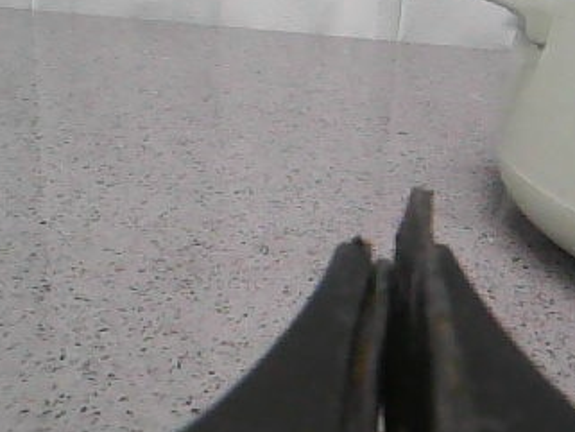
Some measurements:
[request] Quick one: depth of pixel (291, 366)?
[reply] Roughly 87 mm from the viewpoint.
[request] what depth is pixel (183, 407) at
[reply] 282 mm, roughly.
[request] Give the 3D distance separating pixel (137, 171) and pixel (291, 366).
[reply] Roughly 377 mm.
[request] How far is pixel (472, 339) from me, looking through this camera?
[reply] Close to 93 mm.
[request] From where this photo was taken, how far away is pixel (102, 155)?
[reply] Maybe 474 mm.
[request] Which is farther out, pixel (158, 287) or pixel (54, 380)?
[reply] Pixel (158, 287) is farther.
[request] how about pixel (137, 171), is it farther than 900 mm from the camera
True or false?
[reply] false
